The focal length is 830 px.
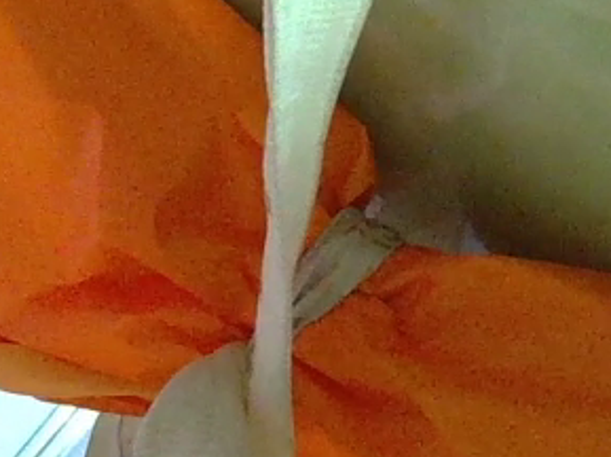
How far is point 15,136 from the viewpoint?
113 mm

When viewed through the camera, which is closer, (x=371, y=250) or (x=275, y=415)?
(x=275, y=415)

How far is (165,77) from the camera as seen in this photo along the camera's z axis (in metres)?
0.12

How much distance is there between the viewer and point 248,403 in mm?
101

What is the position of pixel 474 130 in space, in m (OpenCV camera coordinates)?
(0.023, -0.013, 0.113)

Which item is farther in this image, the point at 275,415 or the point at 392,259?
the point at 392,259

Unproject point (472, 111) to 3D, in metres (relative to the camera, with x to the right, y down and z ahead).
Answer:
(0.022, -0.015, 0.110)

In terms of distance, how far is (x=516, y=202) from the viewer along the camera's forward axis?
121 mm

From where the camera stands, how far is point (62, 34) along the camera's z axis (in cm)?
11.3

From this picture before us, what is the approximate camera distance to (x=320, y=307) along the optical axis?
11.9cm

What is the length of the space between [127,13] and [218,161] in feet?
0.08

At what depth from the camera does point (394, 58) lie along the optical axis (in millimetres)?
111

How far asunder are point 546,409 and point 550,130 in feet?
0.12

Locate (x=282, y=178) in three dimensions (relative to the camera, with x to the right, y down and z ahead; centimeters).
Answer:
(-0.3, -0.5, 8.7)

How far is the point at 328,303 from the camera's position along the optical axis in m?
0.12

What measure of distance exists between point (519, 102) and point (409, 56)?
0.62 inches

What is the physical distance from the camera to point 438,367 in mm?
113

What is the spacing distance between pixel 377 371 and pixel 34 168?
5.5 cm

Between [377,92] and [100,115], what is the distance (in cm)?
4.0
